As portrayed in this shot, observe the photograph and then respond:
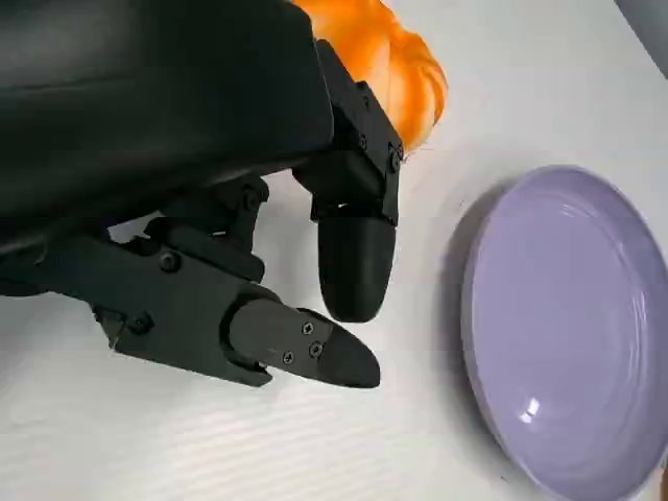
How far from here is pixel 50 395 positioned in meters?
0.146

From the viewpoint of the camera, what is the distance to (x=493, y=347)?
0.782 feet

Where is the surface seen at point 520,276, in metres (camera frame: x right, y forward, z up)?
(0.112, 0.255, -0.015)

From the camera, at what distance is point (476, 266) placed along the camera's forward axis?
0.212 m

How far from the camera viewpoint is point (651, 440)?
26.8 cm

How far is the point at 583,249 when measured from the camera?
28.5 cm

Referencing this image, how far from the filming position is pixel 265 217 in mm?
191

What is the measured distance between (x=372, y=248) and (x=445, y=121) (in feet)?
0.492

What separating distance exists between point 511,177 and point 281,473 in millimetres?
220

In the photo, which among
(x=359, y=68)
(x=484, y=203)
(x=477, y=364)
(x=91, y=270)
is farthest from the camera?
(x=484, y=203)

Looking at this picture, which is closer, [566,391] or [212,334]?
[212,334]

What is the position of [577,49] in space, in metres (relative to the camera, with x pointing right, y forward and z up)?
(0.190, 0.324, 0.162)

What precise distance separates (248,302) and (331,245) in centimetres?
5.1

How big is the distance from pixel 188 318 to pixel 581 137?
0.329m

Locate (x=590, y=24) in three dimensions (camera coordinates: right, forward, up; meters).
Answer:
(0.208, 0.336, 0.189)

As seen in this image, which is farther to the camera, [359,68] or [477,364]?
[477,364]

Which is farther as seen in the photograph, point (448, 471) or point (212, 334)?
point (448, 471)

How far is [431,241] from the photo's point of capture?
0.760 ft

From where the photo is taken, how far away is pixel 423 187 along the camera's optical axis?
0.770 feet

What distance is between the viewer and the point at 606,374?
280 millimetres

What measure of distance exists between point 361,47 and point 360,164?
3.14 inches

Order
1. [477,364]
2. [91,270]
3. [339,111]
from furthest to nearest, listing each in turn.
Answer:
1. [477,364]
2. [339,111]
3. [91,270]

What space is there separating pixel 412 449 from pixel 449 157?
165 millimetres
